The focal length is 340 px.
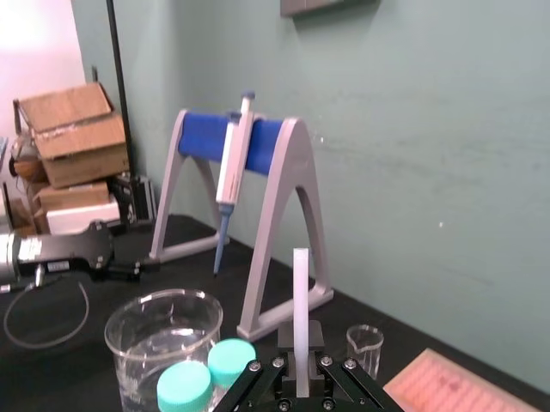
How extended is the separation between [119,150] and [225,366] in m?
1.77

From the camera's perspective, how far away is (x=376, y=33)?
2.248 feet

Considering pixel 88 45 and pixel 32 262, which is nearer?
pixel 32 262

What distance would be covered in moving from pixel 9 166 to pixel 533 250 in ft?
8.31

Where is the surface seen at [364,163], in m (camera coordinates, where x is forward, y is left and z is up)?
(0.769, -0.196, 0.109)

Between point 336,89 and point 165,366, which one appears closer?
point 165,366

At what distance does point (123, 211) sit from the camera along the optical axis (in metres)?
1.79

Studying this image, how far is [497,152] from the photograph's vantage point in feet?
1.87

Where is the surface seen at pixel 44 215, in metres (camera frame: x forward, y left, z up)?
(1.580, 1.103, -0.017)

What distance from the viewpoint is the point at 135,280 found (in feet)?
1.32

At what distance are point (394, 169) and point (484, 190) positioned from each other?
177mm

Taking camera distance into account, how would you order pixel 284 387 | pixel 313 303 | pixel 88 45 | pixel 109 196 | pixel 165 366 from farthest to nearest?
pixel 88 45, pixel 109 196, pixel 313 303, pixel 165 366, pixel 284 387

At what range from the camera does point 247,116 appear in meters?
0.43

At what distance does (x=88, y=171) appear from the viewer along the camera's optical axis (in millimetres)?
1704

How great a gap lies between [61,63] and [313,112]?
2.16m

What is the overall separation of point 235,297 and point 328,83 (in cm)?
54.6

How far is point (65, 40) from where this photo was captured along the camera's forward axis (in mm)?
2191

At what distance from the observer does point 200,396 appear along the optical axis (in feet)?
0.68

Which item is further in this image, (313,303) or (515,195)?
(515,195)

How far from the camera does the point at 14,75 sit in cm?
207.5

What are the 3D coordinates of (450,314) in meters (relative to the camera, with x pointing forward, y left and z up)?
(0.695, -0.357, -0.214)

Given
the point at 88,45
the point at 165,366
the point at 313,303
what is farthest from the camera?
the point at 88,45

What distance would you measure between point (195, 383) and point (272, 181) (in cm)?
24.1
